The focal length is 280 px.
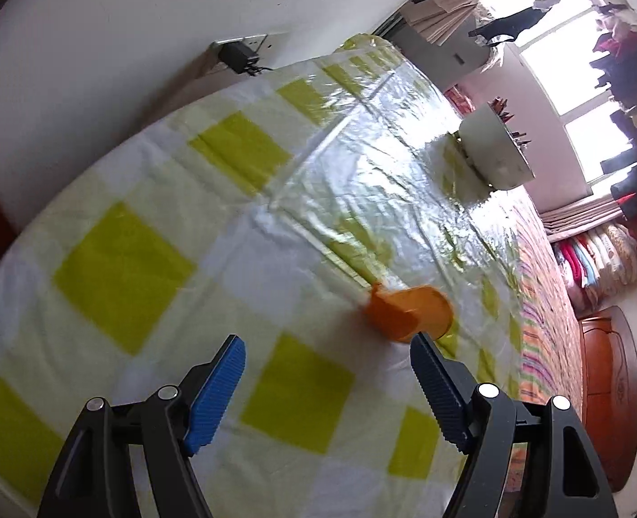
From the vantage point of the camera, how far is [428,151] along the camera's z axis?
1.193 ft

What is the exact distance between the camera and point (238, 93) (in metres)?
0.183

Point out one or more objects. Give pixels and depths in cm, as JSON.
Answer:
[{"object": "plug", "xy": [238, 55], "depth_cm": 38.1}, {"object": "yellow-and-white checked tablecloth", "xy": [126, 269], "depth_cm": 10.4}, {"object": "white basin", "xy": [497, 152], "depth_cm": 44.1}, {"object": "orange peel", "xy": [407, 314], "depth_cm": 16.8}, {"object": "shiny plastic sheet", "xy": [395, 175], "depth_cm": 27.3}]

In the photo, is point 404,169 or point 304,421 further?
point 404,169

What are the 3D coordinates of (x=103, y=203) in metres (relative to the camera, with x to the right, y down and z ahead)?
(-0.107, -0.028, 0.104)

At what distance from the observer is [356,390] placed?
0.507ft

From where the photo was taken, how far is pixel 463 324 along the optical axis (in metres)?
0.256

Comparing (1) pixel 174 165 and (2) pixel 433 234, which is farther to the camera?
(2) pixel 433 234

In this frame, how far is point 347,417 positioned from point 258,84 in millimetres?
260

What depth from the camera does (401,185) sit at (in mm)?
273

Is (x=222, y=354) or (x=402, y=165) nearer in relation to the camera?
(x=222, y=354)

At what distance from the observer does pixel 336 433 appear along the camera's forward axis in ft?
0.445

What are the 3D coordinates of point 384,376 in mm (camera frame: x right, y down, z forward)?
(44, 79, 171)

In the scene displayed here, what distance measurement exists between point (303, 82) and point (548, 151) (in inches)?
108.41

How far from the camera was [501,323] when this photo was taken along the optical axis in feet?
1.081

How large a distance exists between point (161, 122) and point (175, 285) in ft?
0.344

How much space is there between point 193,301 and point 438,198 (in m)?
0.308

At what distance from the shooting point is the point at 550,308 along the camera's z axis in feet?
2.058
